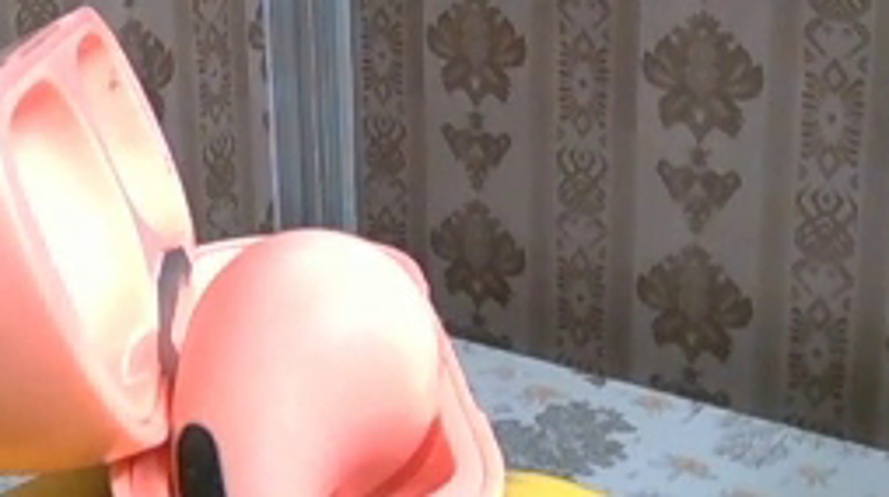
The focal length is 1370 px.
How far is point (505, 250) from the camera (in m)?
0.858
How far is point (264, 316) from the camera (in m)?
0.075
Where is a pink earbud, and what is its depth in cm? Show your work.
Pixel: (306, 400)
Edge pixels: (176, 376), (439, 376)
Size in the image = 439 - 176 = 263 px
Physical size ≈ 1.5 cm
Distance from the camera = focal length × physical size / size in the image = 1370 × 1.5 / 263 = 7.8 cm
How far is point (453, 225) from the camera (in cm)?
87.8
